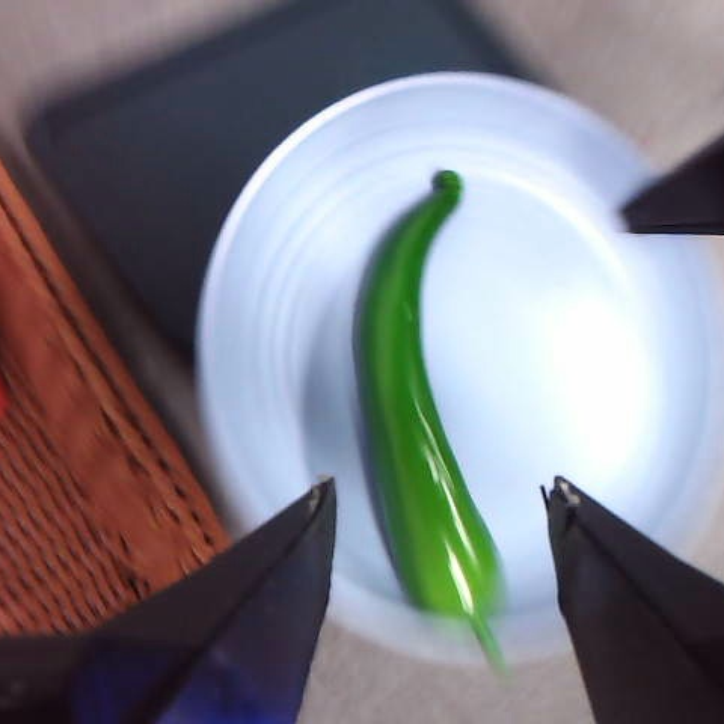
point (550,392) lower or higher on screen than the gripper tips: higher
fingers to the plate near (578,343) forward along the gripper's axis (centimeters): 21
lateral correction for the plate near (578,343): right
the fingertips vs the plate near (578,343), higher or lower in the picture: lower
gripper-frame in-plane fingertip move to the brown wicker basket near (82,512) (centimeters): 15 left / 9 down
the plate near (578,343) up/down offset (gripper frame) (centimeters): 4 down
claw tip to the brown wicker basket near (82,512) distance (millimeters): 223
